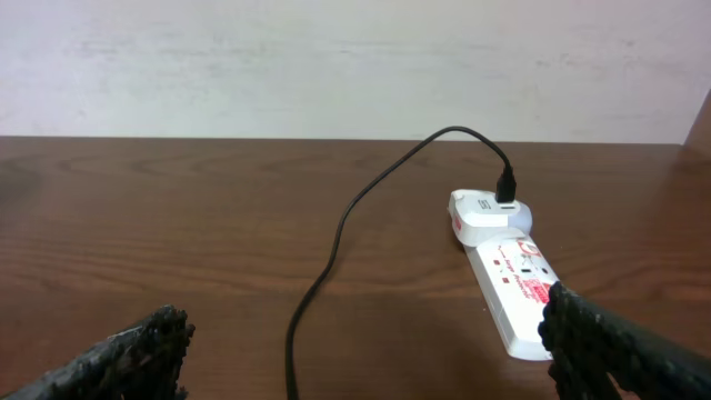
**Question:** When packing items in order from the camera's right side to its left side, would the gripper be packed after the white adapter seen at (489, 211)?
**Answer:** yes

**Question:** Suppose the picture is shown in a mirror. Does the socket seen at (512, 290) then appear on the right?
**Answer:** no

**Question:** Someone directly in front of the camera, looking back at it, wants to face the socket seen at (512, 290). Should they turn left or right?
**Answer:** left

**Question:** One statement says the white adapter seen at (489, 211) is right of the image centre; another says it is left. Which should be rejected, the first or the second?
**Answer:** the second

